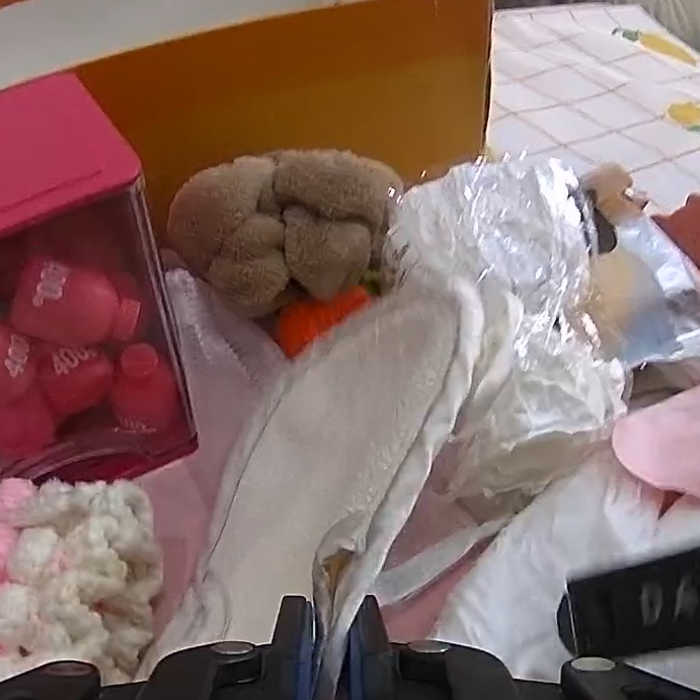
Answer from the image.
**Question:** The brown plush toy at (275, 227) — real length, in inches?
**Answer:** ~3.0 inches

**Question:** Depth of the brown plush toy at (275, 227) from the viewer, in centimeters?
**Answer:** ~24.8 centimeters

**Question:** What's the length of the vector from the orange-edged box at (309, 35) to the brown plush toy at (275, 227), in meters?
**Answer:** ~0.119 meters

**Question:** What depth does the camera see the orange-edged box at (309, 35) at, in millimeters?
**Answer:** ~301 millimeters

